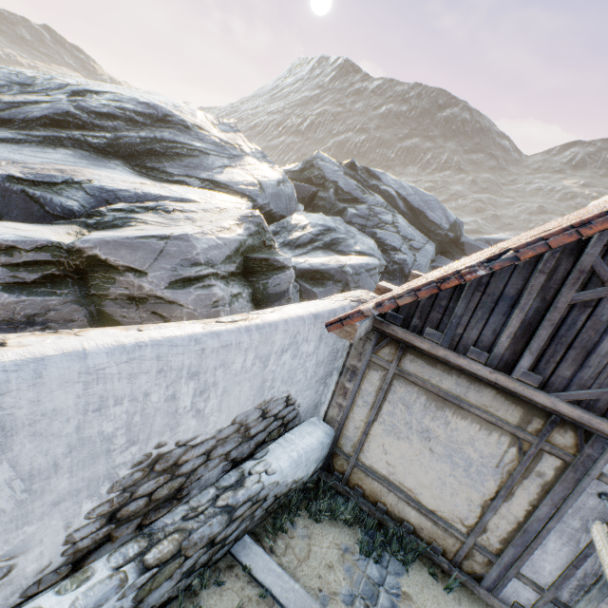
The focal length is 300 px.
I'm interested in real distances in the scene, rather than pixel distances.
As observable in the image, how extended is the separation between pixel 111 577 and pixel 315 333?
3072 millimetres

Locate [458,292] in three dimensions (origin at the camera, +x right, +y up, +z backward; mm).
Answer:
(1755, 135, -3455)

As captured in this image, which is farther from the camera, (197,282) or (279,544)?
(197,282)

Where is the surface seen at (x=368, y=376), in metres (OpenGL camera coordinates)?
(0.95, -1.07, -4.49)

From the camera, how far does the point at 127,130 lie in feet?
43.5

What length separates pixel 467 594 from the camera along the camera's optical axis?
4125mm

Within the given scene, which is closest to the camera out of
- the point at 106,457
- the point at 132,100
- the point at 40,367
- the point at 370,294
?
the point at 40,367

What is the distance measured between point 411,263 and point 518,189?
78.6m

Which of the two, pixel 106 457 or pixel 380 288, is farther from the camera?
pixel 380 288

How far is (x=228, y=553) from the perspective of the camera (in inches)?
150

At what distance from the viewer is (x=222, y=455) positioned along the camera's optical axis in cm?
371

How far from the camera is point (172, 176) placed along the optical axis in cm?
1288

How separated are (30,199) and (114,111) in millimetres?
7809

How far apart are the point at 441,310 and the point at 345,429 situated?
2504mm

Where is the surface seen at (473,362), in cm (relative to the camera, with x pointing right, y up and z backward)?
(192, -66, -345)

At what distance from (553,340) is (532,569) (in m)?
3.03

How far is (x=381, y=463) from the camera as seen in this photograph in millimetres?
4613

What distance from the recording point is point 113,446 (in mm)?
2490

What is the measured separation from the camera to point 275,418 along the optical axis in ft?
14.1

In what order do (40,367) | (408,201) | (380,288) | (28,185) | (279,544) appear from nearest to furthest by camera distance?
(40,367), (279,544), (380,288), (28,185), (408,201)

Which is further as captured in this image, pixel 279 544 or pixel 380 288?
pixel 380 288

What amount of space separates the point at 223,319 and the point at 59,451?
162cm

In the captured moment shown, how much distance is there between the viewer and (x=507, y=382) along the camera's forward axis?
3309 mm
